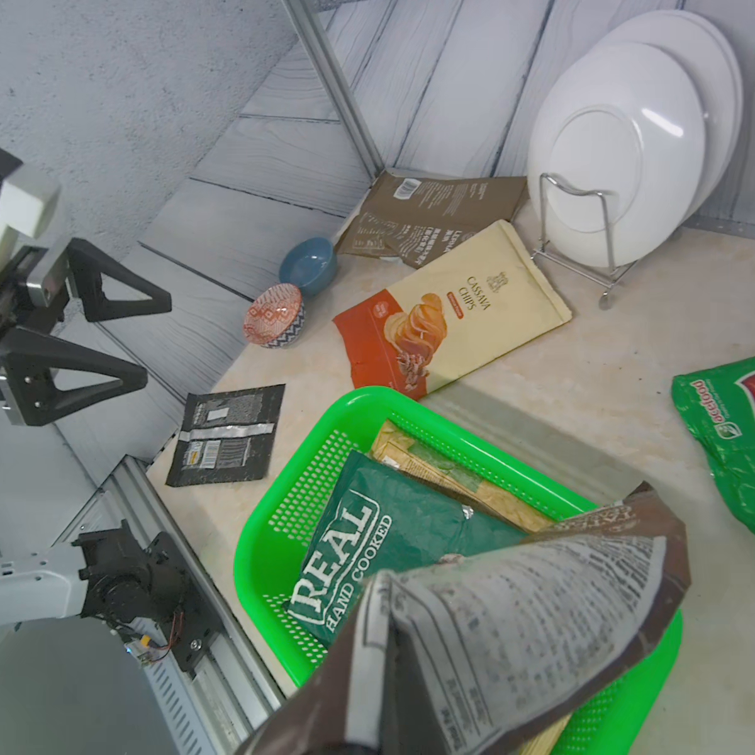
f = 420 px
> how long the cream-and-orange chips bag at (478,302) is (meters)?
0.285 m
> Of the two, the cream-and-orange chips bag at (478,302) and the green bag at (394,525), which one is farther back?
the cream-and-orange chips bag
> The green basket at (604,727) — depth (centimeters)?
28.2 cm
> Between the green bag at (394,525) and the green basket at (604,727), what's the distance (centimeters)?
21.3 cm
